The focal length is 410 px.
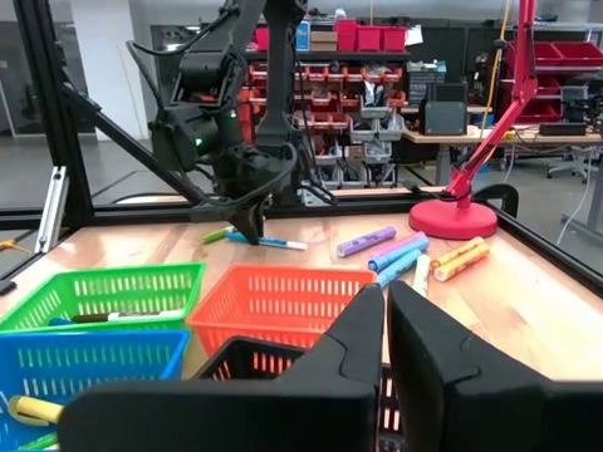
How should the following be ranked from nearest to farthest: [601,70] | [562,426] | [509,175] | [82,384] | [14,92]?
[562,426] → [82,384] → [601,70] → [509,175] → [14,92]

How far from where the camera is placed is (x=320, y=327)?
41.5 cm

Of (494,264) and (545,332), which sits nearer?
(545,332)

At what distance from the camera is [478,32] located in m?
3.467

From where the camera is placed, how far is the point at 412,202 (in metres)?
0.763

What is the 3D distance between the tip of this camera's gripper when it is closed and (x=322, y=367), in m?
0.048

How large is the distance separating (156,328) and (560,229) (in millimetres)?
2882

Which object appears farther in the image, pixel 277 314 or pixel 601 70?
pixel 601 70

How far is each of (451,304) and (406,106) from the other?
2.148 metres

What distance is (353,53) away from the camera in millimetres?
2111

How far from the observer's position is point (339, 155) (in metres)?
2.292

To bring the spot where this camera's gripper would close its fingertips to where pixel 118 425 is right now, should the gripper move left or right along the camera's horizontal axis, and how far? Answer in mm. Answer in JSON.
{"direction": "left", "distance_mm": 37}

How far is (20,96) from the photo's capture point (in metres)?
4.793

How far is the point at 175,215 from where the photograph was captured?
0.757m

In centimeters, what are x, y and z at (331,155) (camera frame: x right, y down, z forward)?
(17.1, -39.8, 230.1)

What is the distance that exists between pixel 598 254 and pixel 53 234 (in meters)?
2.622

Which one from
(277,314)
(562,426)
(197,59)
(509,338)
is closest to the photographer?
(562,426)

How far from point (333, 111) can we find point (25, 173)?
2.792 meters

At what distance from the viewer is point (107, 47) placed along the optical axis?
4.397 meters

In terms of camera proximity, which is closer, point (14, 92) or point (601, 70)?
point (601, 70)

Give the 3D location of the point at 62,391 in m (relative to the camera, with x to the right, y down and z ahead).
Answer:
(-0.188, 0.130, 0.338)

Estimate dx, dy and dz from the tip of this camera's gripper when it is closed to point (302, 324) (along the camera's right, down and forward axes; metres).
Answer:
(-0.019, 0.082, 0.315)

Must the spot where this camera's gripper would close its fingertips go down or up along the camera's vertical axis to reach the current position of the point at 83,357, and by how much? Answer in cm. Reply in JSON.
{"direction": "down", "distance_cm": 8.3}

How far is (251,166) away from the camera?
56.3 centimetres

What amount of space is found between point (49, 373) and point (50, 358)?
0.043 ft

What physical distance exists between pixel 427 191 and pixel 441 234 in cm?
17.5

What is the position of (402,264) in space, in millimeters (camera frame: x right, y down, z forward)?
(132, 50, 522)
